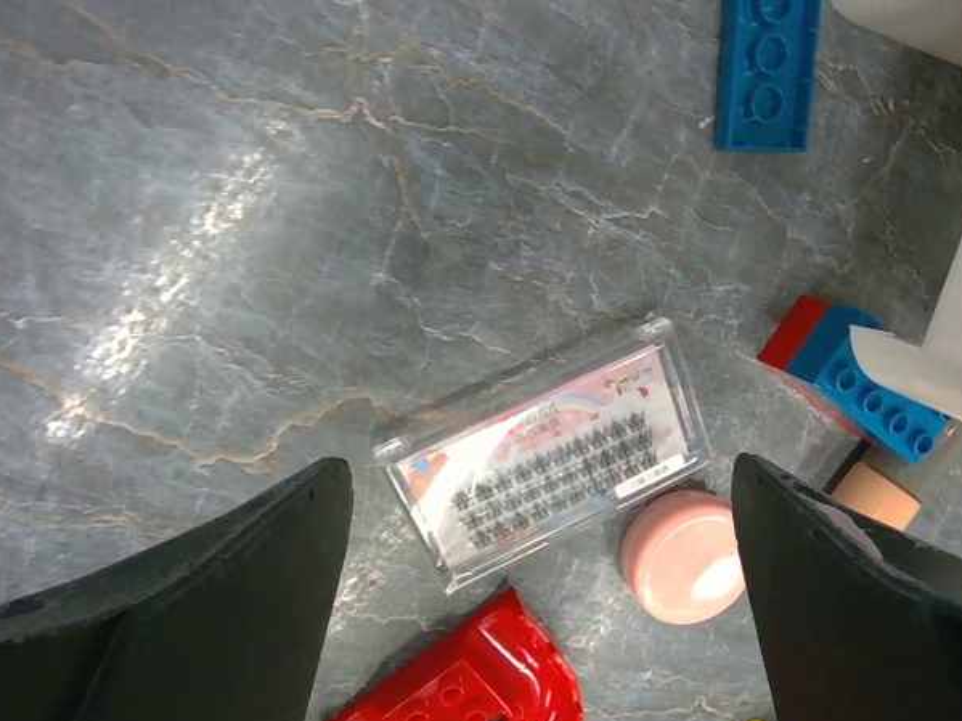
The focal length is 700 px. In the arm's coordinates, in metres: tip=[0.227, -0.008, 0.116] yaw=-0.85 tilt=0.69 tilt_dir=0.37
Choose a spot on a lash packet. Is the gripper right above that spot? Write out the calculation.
Lash packet: pixel (524, 461)
Where the gripper would land: (460, 371)
Error right in the picture: about 0.022 m
Error up in the picture: about -0.037 m
Picture right, in the arm's axes = (cos(yaw), sin(yaw)) = (cos(-0.85), sin(-0.85)) = (0.660, -0.751)
Picture up, in the arm's axes = (-sin(yaw), cos(yaw)) = (0.751, 0.660)
Move = error right * picture right + error up * picture up = 0.022 * (0.660, -0.751) + (-0.037) * (0.751, 0.660) = (-0.013, -0.041) m
Goal = tip + move = (0.227, -0.008) + (-0.013, -0.041) = (0.214, -0.049) m
Distance to move = sqrt((-0.013)^2 + (-0.041)^2) = 0.043 m
Lined up (within 0.02 m)? 0.043 >= 0.02, so no
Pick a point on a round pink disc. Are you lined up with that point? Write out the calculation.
Round pink disc: pixel (680, 558)
Where the gripper would land: (460, 371)
Error right in the picture: about 0.082 m
Error up in the picture: about -0.079 m
Picture right, in the arm's axes = (cos(yaw), sin(yaw)) = (cos(-0.85), sin(-0.85)) = (0.660, -0.751)
Picture up, in the arm's axes = (-sin(yaw), cos(yaw)) = (0.751, 0.660)
Move = error right * picture right + error up * picture up = 0.082 * (0.660, -0.751) + (-0.079) * (0.751, 0.660) = (-0.005, -0.114) m
Goal = tip + move = (0.227, -0.008) + (-0.005, -0.114) = (0.222, -0.122) m
Distance to move = sqrt((-0.005)^2 + (-0.114)^2) = 0.114 m
Lined up (within 0.02 m)? 0.114 >= 0.02, so no
